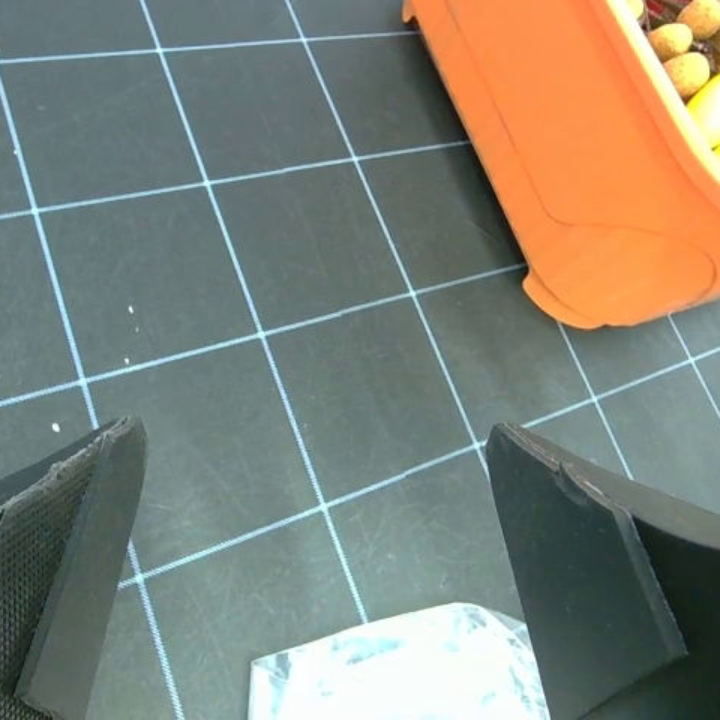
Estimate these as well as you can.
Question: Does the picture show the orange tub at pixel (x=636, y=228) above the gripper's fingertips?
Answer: yes

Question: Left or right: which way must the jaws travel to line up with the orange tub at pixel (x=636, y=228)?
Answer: right

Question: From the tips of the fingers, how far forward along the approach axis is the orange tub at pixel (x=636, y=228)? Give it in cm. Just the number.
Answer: 17.6

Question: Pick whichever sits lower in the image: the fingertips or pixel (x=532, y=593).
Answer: pixel (x=532, y=593)

